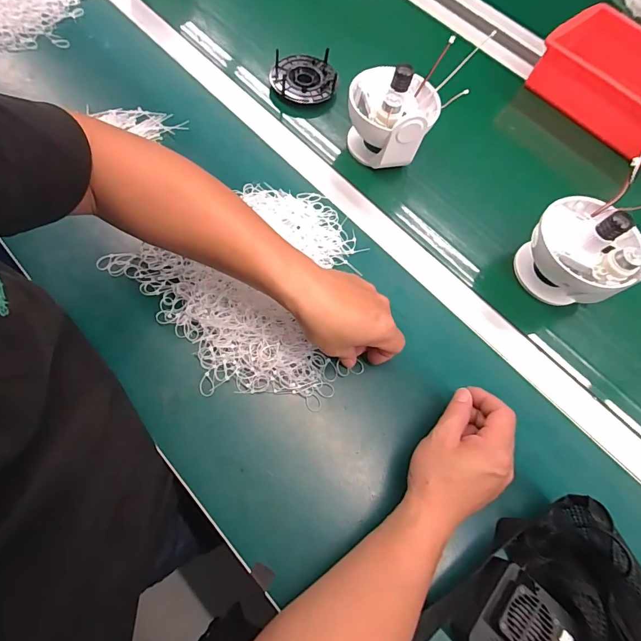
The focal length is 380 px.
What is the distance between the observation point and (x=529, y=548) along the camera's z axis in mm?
358

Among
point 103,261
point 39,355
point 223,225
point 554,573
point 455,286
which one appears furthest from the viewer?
point 455,286

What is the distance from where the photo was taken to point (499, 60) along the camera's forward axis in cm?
65.7

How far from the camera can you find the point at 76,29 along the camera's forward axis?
0.552 m

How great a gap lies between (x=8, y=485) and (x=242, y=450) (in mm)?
210

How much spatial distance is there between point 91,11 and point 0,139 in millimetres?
532

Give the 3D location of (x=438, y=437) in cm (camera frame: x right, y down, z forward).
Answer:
(10.4, 10.5, 35.5)

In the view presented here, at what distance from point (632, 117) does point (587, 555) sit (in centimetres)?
59.2

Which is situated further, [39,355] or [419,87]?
[419,87]

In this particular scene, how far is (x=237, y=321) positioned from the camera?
1.303 feet

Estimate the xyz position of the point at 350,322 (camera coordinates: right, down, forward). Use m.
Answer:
(0.025, 0.001, 0.336)

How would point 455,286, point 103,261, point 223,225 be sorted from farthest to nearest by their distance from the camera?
1. point 455,286
2. point 103,261
3. point 223,225

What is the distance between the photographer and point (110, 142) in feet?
0.957

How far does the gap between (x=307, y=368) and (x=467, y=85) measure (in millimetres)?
628

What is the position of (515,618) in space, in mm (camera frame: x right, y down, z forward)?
(153, 236, 321)

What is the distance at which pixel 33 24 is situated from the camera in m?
0.536

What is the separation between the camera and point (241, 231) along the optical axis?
0.315 metres

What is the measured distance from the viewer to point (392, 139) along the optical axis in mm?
476

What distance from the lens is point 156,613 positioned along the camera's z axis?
2.763 feet

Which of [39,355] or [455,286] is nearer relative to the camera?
[39,355]

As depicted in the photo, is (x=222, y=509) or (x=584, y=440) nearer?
(x=222, y=509)

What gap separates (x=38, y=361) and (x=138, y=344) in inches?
6.08
